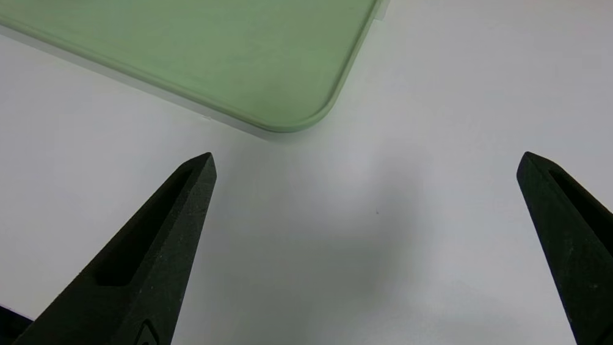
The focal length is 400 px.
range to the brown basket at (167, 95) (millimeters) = Not visible
the surface at (24, 99) distance from viewpoint (millimeters) = 253
closer one (the surface at (107, 297), the surface at (253, 15)) = surface at (107, 297)
pixel of the green tray = (230, 52)
